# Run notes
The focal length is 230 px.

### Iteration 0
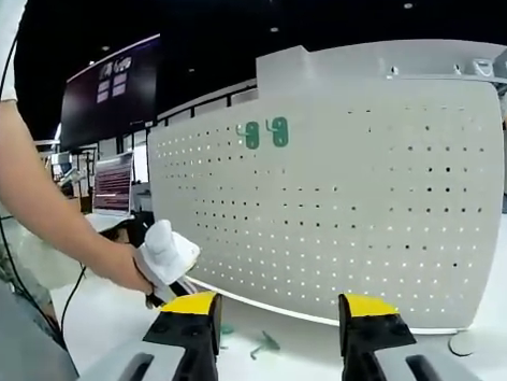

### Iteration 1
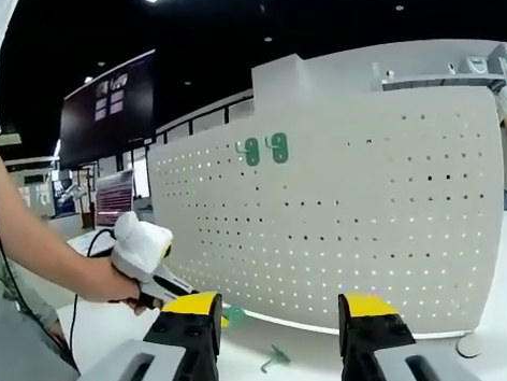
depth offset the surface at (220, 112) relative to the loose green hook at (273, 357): 387.9 centimetres
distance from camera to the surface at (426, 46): 171.5 centimetres
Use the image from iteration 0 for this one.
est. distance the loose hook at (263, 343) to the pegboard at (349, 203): 24.9 centimetres
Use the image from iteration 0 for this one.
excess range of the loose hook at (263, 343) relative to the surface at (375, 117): 4.8 centimetres
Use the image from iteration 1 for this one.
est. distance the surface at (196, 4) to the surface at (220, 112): 244.1 centimetres
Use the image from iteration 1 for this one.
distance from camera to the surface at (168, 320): 7.7 centimetres
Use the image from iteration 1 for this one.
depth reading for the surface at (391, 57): 202.6 centimetres
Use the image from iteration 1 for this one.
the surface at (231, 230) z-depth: 41.1 centimetres
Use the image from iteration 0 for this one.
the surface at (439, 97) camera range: 19.2 centimetres
